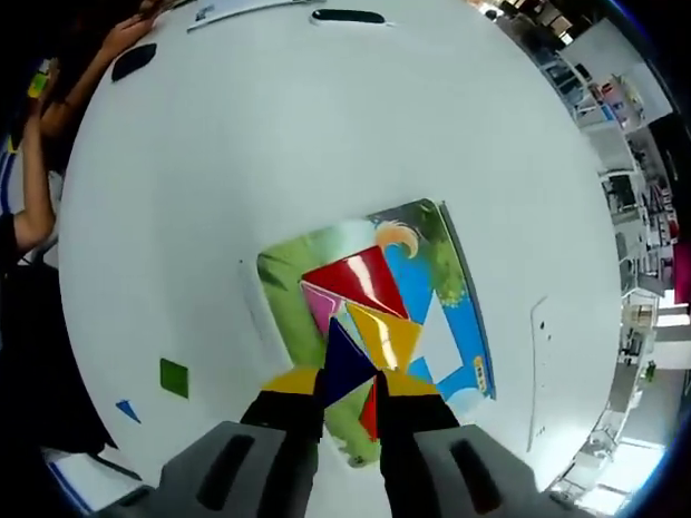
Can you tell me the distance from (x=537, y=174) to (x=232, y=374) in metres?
0.476

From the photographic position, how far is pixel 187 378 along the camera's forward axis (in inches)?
6.02

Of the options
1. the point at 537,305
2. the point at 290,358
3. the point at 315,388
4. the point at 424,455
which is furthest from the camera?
the point at 537,305

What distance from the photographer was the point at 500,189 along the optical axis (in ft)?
0.783

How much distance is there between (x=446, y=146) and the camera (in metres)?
0.228

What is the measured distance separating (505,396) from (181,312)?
363 mm

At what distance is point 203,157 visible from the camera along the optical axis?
0.580 ft

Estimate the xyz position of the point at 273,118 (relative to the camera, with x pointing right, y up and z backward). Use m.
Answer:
(-0.070, 0.137, -0.193)

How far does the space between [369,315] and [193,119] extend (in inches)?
10.19

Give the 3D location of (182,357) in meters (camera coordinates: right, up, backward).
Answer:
(-0.142, -0.084, -0.155)

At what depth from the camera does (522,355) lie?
216 mm

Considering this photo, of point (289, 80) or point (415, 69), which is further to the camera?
point (415, 69)

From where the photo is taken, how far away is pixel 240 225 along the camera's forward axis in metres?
0.178

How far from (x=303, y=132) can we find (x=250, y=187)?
0.240 ft

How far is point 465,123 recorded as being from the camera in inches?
9.53

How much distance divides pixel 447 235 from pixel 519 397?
256 millimetres

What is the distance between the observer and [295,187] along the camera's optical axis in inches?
7.46

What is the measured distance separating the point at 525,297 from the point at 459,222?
13.6 centimetres

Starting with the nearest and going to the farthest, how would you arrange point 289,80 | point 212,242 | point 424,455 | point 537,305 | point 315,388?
point 424,455, point 315,388, point 212,242, point 289,80, point 537,305

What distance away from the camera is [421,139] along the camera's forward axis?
222 mm

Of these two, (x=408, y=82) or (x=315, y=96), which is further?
(x=408, y=82)

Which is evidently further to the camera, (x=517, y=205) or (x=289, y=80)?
(x=517, y=205)

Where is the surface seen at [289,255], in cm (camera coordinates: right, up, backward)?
(-3.9, 0.2, -16.2)
